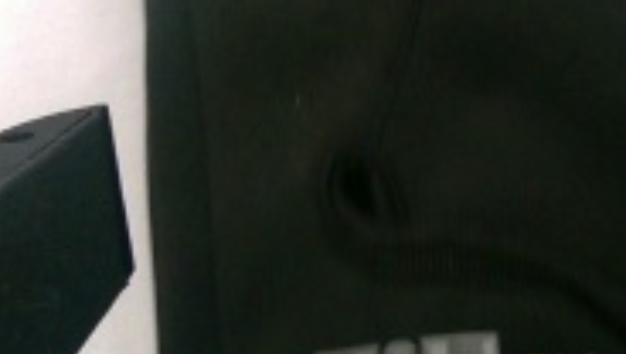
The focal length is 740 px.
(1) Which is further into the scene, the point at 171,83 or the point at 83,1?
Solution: the point at 83,1
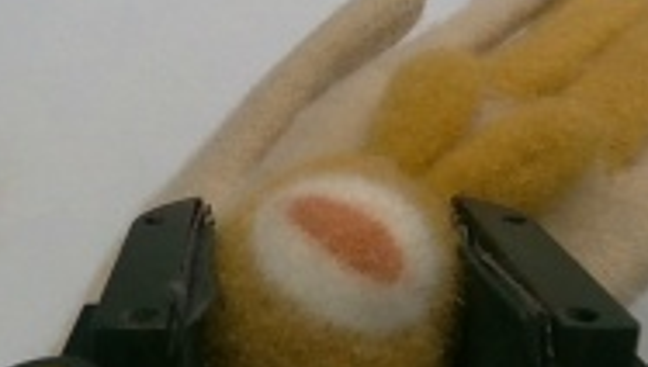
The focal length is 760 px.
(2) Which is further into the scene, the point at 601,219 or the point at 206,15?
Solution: the point at 206,15
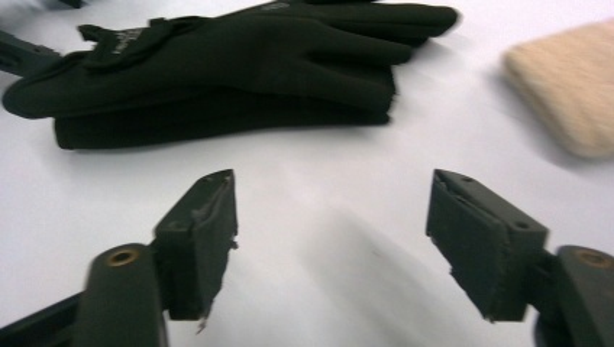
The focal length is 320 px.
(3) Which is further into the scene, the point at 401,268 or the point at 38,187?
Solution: the point at 38,187
